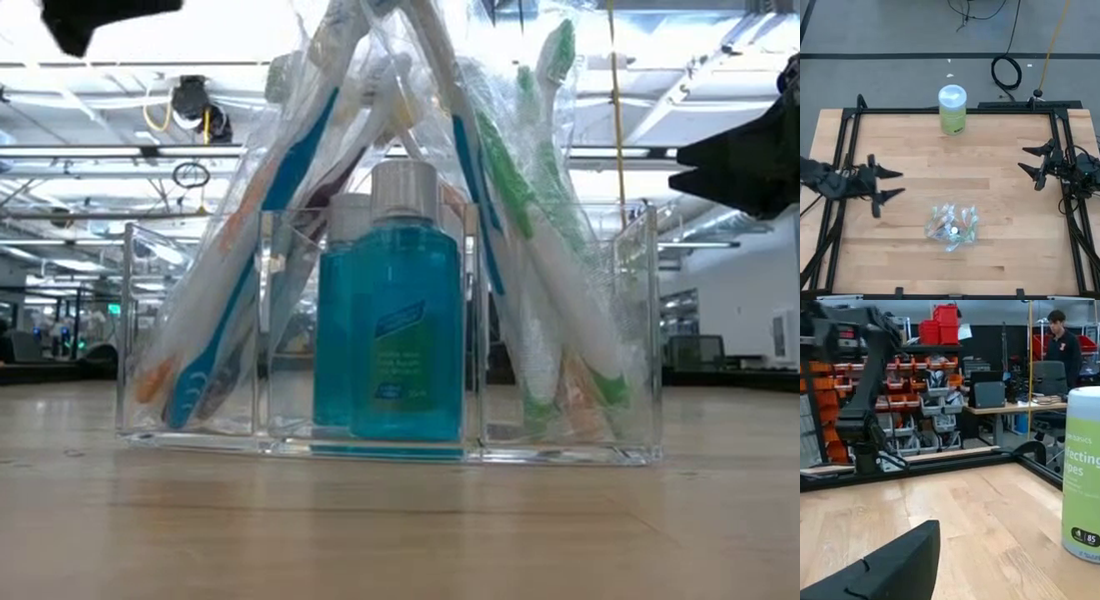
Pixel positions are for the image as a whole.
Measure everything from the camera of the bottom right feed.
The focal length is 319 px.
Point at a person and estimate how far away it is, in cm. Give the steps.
Position in the image: (1061, 339)
Edges: (1047, 348), (1080, 351)
Apparent size = √((1080 - 1047)² + (351 - 348)²) = 33 px
Real size ≈ 34.6 cm
Depth = focal length · real size / apparent size = 319 · 34.6 / 33 = 334.5 cm
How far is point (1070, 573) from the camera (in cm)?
39.2
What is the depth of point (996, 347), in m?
4.12
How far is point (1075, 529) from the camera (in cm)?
41.4
